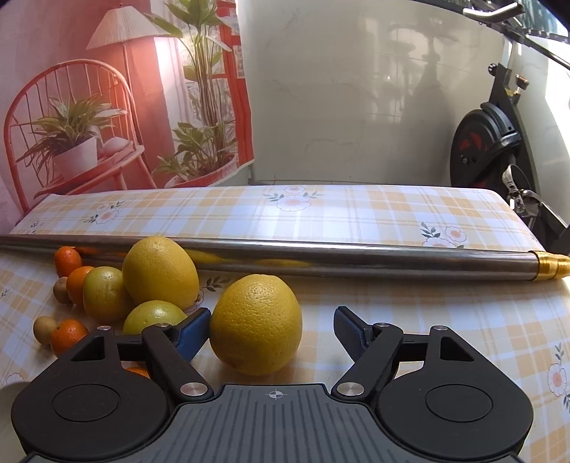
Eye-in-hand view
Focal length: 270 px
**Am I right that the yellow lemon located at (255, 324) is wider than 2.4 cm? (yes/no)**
Yes

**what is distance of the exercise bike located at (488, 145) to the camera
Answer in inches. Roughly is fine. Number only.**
26

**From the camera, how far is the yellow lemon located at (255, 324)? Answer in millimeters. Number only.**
113

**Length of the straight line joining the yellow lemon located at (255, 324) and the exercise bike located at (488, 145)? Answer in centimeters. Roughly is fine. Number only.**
103

